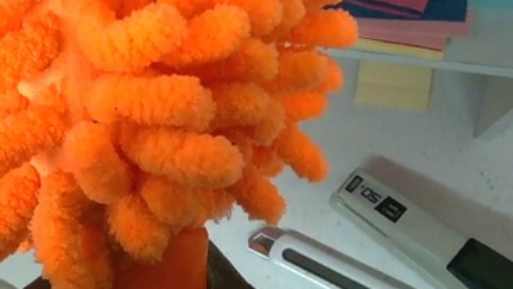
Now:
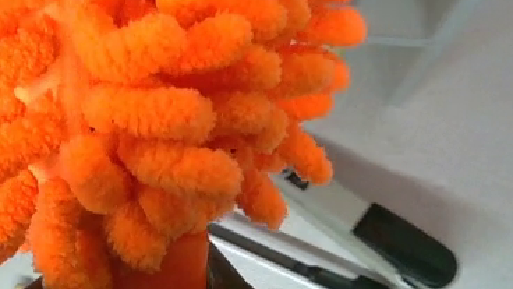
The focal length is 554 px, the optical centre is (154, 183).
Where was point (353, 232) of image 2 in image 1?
[447, 268]
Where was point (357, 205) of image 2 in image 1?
[452, 240]
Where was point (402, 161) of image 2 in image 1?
[493, 196]
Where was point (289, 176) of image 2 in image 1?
[378, 206]
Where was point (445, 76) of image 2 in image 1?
out of view
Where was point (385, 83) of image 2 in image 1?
[476, 114]
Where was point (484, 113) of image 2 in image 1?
out of view
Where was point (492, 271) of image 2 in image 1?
out of view
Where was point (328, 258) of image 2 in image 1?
out of view
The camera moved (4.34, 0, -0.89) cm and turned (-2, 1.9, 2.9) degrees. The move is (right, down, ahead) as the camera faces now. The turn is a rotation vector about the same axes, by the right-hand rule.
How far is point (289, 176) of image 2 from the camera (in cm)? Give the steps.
In image 1: (378, 206)
Lens distortion: small
Corrected for the turn = (378, 206) rotated by (2, -1.9, -2.9) degrees = (357, 176)
Disparity in x = 357 − 289 = 68 px
Pixels from centre = 357 − 154 = 203 px
Depth = (focal length × move right − pixels from centre × move ahead) ÷ disparity = (554 × 4.34 − 203 × (-0.89)) ÷ 68 = (2404.36 − (-180.67)) ÷ 68 = 2585.03 ÷ 68 = 38.0 cm
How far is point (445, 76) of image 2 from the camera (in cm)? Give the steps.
In image 1: out of view, so can't triangulate
Depth ≈ 39.6 cm
